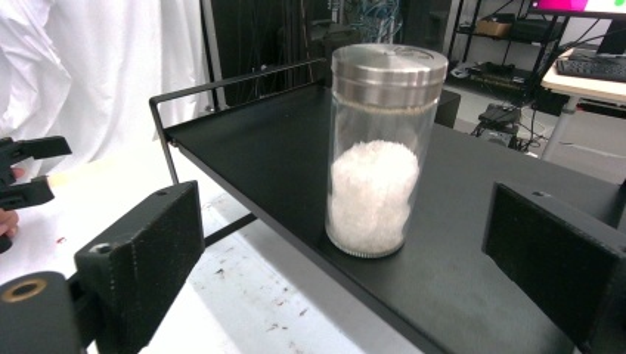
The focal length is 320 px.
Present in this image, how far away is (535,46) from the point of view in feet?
8.115

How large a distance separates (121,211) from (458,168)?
16.35 inches

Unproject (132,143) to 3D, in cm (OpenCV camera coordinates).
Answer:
(-94.3, -16.9, 167.0)

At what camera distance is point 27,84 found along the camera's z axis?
129.9cm

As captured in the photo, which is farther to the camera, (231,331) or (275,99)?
(275,99)

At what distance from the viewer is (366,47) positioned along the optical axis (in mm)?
144

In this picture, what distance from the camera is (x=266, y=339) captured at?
0.937 ft

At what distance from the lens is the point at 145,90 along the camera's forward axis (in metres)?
1.600

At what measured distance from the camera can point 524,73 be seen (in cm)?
254.5

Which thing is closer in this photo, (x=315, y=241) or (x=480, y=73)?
(x=315, y=241)

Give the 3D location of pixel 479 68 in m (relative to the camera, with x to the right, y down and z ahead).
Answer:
(1.407, -0.911, 2.697)

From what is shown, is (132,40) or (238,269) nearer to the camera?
(238,269)

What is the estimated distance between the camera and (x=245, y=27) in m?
1.876

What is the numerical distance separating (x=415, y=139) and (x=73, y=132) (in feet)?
6.001

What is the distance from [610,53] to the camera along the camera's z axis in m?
1.173

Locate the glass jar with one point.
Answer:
(384,152)

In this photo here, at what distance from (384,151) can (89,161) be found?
1.855 meters

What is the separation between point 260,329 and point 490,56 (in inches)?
126.90
